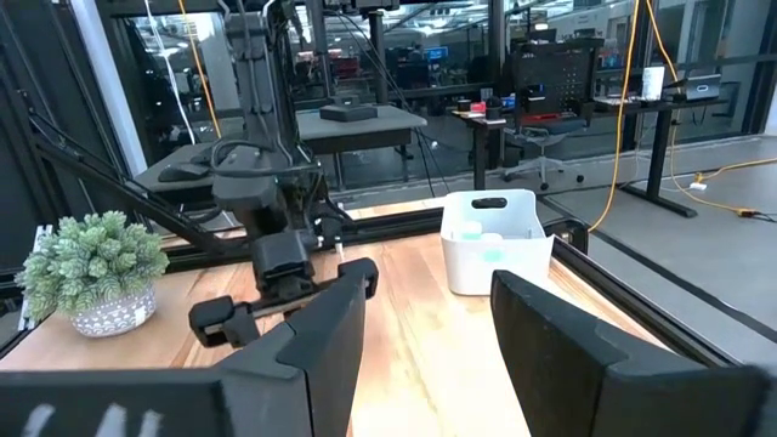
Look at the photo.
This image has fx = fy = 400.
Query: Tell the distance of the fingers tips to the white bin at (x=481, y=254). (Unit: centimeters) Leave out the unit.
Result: 38.3
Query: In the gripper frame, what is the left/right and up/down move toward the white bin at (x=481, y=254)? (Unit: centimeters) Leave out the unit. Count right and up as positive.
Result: 9.1, -15.3
